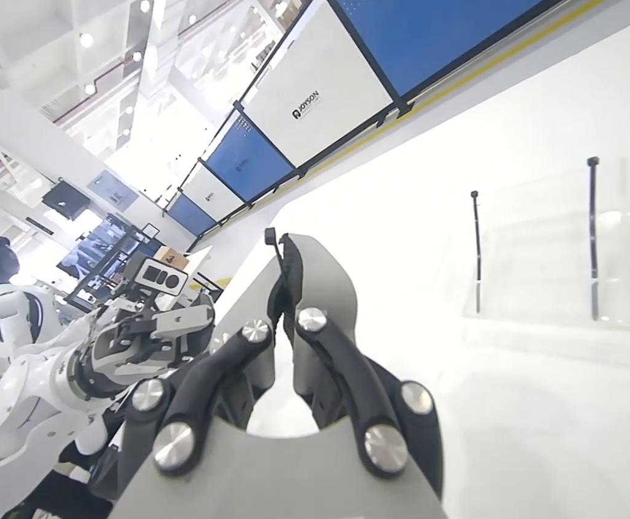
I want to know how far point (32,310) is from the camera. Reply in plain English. The depth of point (32,310) is 104.5 cm.
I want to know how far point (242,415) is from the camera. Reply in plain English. The depth of point (242,415) is 8.3 cm.
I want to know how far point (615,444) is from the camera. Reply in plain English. The depth of point (615,444) is 13.0 cm.
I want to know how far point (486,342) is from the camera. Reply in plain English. The depth of point (486,342) is 19.7 cm.
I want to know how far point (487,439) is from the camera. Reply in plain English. The depth of point (487,439) is 16.4 cm.
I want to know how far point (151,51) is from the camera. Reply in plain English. The depth of point (151,51) is 410.4 cm.
